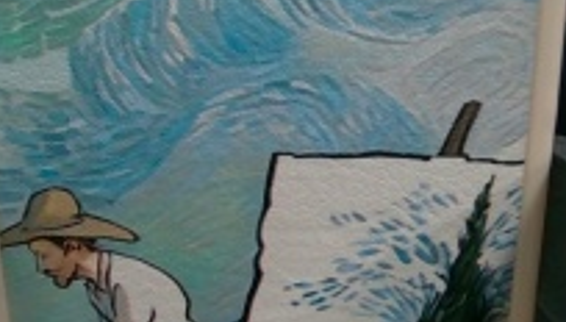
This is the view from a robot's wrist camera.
Q1. What is the distance between the camera and the phone case @ [262, 212]? Answer in a sentence.
A1. Measured from the camera, the phone case @ [262, 212] is 7.7 cm away.

Q2. From the surface at [292, 170], how far is the phone case @ [262, 212]? Answer in a sentence.
A2. The direct distance between the surface at [292, 170] and the phone case @ [262, 212] works out to 0.7 cm.

Q3. What's the depth of the surface at [292, 170] in this frame? Answer in a sentence.
A3. Relative to the camera, the surface at [292, 170] sits at a depth of 7.6 cm.

Q4. How far is the surface at [323, 237] from me, looking through this camera? Answer in a sentence.
A4. The image puts the surface at [323, 237] at a depth of 7.9 cm.

Q5. Estimate how far from the lens the surface at [481, 1] is. Tell me briefly.
A5. The depth of the surface at [481, 1] is 7.7 cm.

Q6. Give me the direct distance from the surface at [550, 148] to the surface at [323, 237]. Answer in a sentence.
A6. A string stretched from the surface at [550, 148] to the surface at [323, 237] would measure 3.2 cm.

Q7. Check whether the distance from the camera to the surface at [356, 134] is below 4 cm. Answer yes or no.
A7. No.

Q8. Camera distance of the surface at [151, 190]? Answer in a sentence.
A8. In camera coordinates, the surface at [151, 190] has a depth of 7.4 cm.

